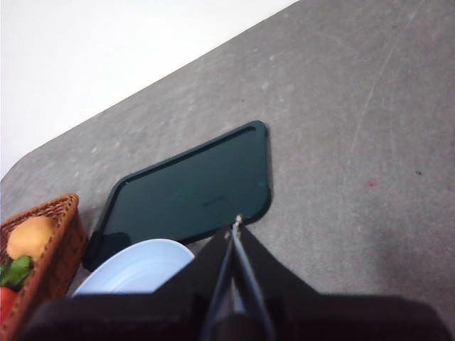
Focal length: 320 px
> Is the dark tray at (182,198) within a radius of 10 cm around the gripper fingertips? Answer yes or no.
no
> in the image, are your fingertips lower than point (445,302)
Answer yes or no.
No.
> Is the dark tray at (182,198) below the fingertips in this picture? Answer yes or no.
No.
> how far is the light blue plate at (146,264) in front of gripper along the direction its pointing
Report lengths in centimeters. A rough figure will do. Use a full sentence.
Only counting the approach direction, the light blue plate at (146,264) is forward of the fingertip plane by 18 cm.
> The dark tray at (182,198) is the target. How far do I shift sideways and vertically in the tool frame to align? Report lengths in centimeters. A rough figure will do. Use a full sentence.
The in-plane displacement from the gripper axis to the dark tray at (182,198) amounts to 6 cm to the left and 11 cm down.
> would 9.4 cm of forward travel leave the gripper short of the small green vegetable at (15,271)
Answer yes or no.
yes
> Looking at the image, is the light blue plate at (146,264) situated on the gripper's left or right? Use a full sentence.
With respect to the fingers, the light blue plate at (146,264) is located on the left.
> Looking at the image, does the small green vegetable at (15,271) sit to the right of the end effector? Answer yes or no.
no
